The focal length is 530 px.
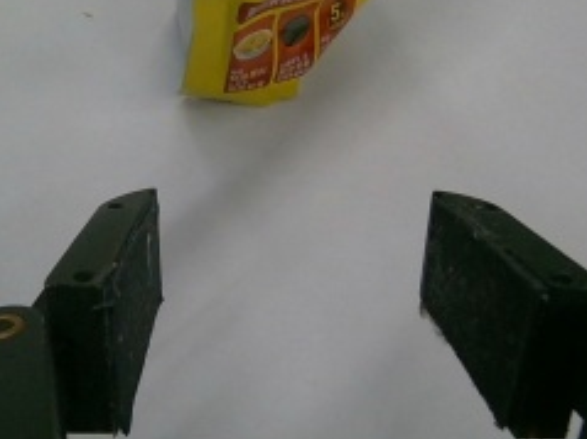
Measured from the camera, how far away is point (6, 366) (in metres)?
0.059

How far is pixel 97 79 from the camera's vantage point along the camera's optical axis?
0.580 ft

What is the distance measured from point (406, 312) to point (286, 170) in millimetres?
61

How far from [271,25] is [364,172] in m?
0.061

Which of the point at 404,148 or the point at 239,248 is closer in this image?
the point at 239,248

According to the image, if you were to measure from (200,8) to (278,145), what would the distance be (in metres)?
0.059

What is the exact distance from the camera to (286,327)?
0.160 m

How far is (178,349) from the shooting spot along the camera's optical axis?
0.148 m

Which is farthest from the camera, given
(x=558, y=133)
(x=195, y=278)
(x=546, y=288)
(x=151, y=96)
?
(x=558, y=133)

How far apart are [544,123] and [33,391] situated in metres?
0.222

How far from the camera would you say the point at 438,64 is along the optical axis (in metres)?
0.225

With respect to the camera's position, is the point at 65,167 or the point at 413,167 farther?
the point at 413,167

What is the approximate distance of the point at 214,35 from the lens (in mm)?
150

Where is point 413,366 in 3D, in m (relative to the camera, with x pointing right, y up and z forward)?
(0.036, -0.045, 0.167)

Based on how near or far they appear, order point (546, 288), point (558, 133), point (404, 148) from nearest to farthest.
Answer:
1. point (546, 288)
2. point (404, 148)
3. point (558, 133)

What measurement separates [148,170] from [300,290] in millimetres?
62

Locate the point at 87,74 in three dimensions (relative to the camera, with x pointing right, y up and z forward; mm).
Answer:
(-71, 50, 176)

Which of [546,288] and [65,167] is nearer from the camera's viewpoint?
[546,288]

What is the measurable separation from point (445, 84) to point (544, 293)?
0.163m

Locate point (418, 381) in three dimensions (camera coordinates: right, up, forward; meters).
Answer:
(0.037, -0.049, 0.166)

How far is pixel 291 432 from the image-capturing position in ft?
0.486

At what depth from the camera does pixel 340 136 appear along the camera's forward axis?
19.6 centimetres

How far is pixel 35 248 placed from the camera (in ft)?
0.484
